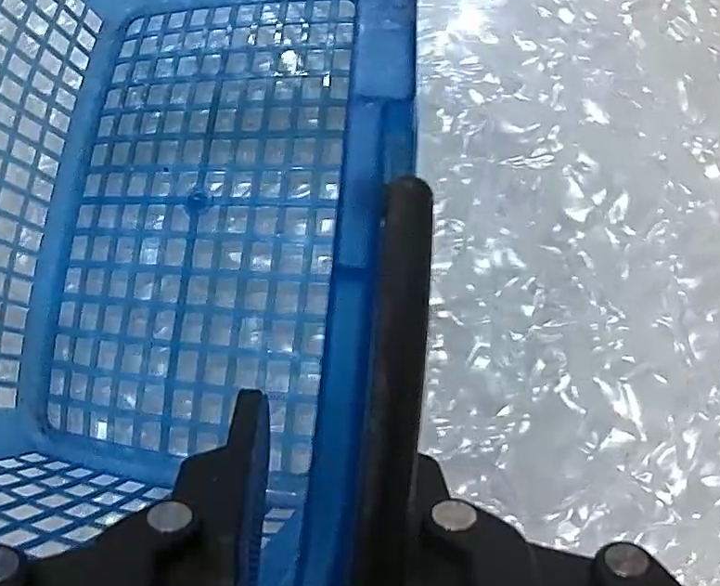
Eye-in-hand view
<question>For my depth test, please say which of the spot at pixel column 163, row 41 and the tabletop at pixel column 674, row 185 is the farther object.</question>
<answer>The spot at pixel column 163, row 41 is farther.</answer>
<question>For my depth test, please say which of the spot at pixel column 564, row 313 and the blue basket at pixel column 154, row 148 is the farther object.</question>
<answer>The blue basket at pixel column 154, row 148 is farther.</answer>
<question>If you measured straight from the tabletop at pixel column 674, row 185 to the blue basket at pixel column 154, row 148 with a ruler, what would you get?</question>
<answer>Estimated: 222 millimeters.</answer>
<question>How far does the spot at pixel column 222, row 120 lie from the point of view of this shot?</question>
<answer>232 millimeters or so.</answer>
